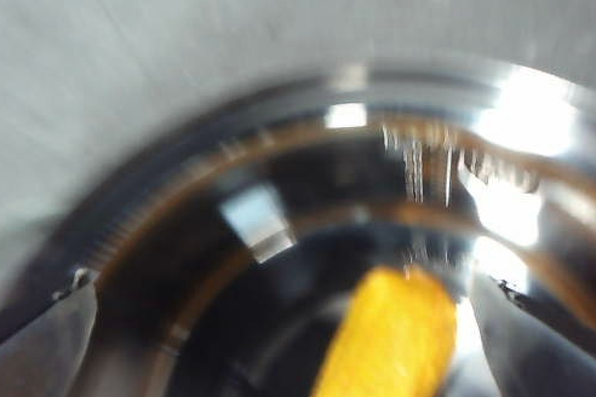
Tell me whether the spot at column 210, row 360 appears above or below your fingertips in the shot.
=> Below.
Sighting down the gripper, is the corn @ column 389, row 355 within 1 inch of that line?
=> No.
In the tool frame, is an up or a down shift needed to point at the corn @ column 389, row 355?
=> Down.
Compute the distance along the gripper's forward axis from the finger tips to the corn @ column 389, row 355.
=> 4.0 centimeters.
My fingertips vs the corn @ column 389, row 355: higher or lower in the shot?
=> Higher.
